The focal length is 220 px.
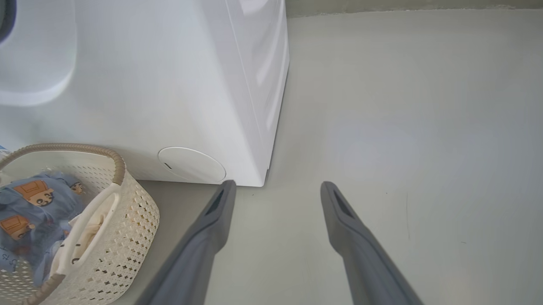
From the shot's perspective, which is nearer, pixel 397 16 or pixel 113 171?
pixel 113 171

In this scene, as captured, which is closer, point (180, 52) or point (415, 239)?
point (180, 52)

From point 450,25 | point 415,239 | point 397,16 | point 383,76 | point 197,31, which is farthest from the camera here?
point 397,16

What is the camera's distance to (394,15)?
0.687 m

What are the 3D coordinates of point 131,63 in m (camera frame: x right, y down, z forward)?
(-0.128, -0.082, 0.190)

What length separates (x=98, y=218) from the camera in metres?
0.252

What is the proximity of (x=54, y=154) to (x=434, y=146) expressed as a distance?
0.662 meters

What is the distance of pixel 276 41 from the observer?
15.99 inches

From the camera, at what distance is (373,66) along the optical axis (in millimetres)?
544

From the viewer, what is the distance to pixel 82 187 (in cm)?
40.6

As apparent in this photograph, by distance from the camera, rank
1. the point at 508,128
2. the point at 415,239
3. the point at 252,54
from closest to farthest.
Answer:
the point at 252,54 → the point at 415,239 → the point at 508,128

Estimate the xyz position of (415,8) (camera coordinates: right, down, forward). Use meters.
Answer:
(0.484, -0.483, 0.683)

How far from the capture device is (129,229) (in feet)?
0.961

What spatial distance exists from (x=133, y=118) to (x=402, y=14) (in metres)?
0.849

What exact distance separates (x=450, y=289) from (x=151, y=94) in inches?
16.36

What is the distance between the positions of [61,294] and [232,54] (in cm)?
30.2

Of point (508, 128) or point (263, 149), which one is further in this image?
point (508, 128)

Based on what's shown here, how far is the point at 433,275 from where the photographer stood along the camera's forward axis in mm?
263

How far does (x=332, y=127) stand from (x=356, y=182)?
0.133 metres

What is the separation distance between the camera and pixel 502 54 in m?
0.500

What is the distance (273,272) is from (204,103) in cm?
24.2

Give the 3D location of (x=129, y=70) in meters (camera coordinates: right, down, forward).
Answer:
(-0.134, -0.078, 0.196)

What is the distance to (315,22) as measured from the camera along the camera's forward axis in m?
0.739
